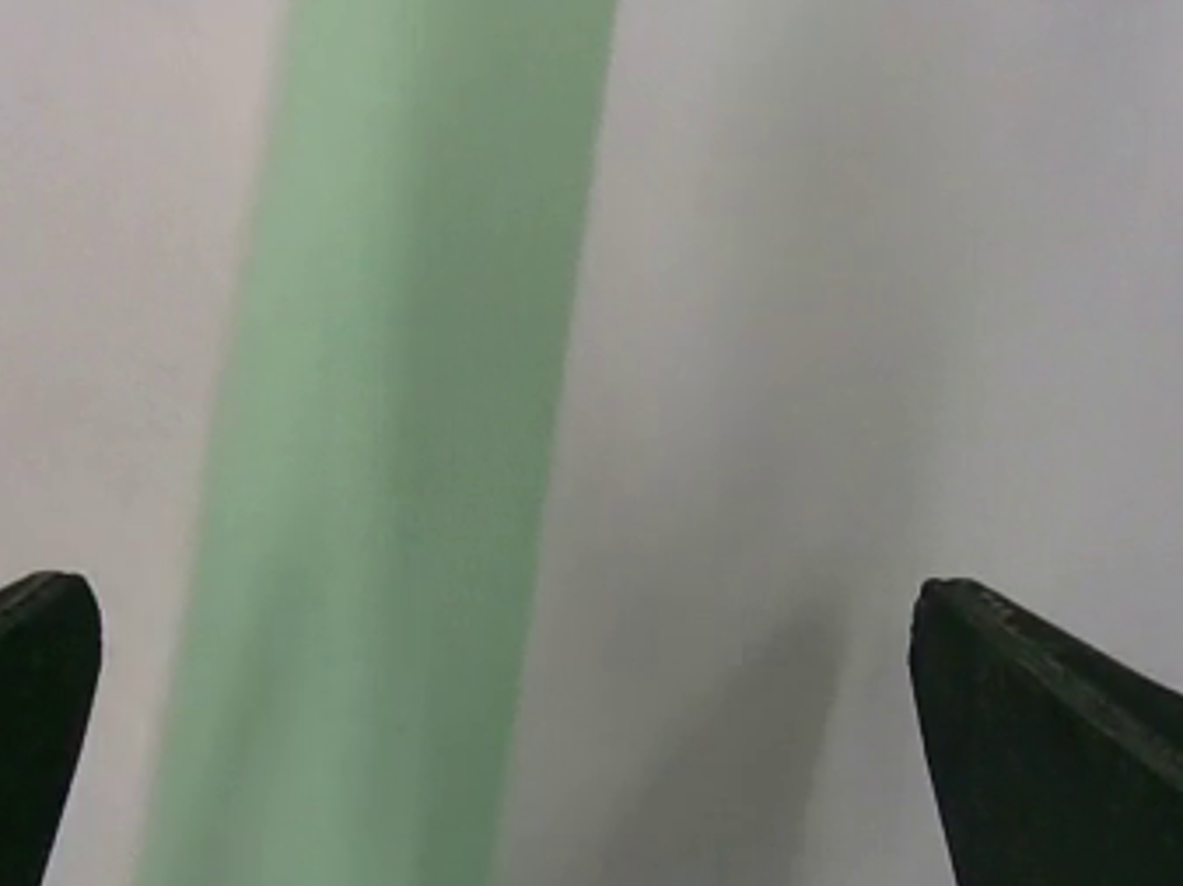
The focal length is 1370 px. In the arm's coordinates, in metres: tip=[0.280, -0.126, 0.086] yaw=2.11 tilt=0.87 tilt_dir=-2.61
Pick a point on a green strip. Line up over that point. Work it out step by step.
Green strip: at (372, 478)
Spot straight below the gripper: (524, 545)
Gap right in the picture ≈ -0.026 m
Gap up in the picture ≈ 0.012 m
Picture right, in the arm's axes = (cos(yaw), sin(yaw)) = (cos(2.11), sin(2.11)) = (-0.513, 0.858)
Picture up, in the arm's axes = (-sin(yaw), cos(yaw)) = (-0.858, -0.513)
Move = gap right * picture right + gap up * picture up = -0.026 * (-0.513, 0.858) + 0.012 * (-0.858, -0.513) = (0.003, -0.028) m
New position = tip + move = (0.280, -0.126) + (0.003, -0.028) = (0.283, -0.154) m
Distance to move = sqrt(0.003^2 + (-0.028)^2) = 0.028 m
Lined up before the move (within 0.02 m)? 0.028 >= 0.02, so no
